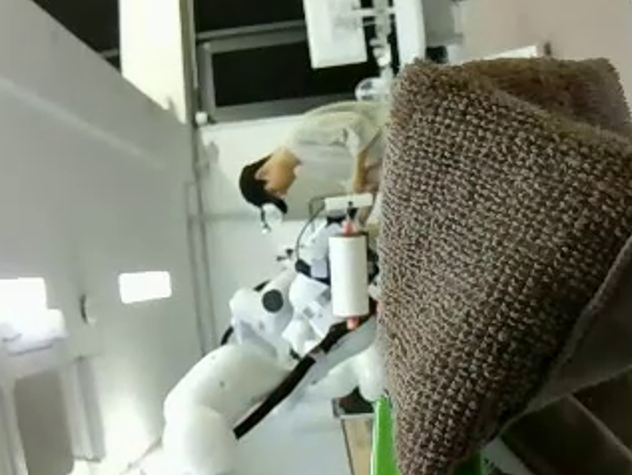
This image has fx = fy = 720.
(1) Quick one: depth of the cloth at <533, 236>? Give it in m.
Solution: 0.10
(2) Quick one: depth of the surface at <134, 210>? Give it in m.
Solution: 4.73
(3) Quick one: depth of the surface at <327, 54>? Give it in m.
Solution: 5.27
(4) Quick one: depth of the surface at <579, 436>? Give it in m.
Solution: 0.13
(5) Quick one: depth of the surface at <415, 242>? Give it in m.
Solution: 0.11
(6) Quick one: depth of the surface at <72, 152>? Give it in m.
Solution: 3.83
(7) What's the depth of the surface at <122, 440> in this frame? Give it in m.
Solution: 3.89
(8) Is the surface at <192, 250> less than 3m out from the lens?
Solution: no
